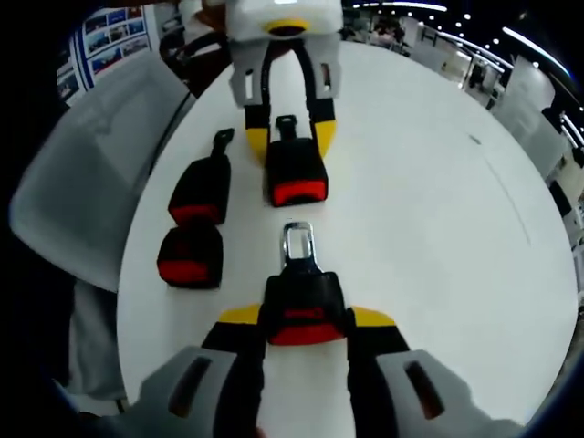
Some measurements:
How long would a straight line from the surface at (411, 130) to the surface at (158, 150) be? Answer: 0.43 m.
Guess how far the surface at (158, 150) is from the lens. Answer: 0.25 m.
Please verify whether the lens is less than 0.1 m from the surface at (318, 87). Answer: No.
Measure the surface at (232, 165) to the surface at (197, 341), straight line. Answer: 0.18 m.
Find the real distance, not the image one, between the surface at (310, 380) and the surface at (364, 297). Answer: 0.07 m.
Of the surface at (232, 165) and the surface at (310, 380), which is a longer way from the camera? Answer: The surface at (232, 165).
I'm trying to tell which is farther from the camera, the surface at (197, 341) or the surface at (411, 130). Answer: The surface at (411, 130).
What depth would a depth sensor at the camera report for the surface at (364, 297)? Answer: 0.13 m.
